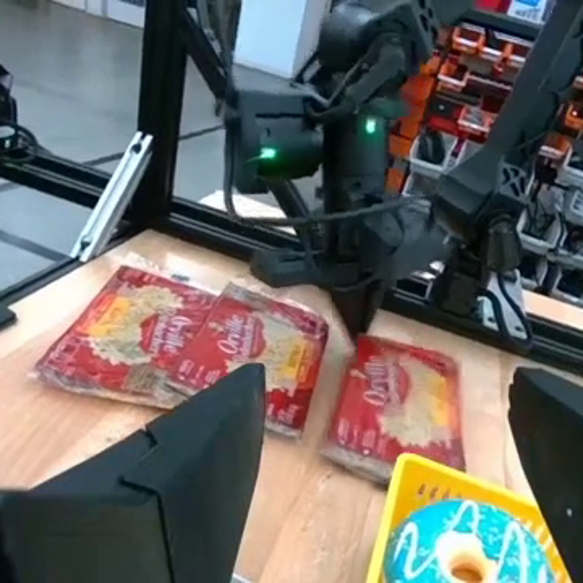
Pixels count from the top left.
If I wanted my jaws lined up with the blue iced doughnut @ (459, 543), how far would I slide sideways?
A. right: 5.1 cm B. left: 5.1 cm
A. right: 5.1 cm
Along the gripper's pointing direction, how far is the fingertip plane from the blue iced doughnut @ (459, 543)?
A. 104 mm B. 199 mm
A. 104 mm
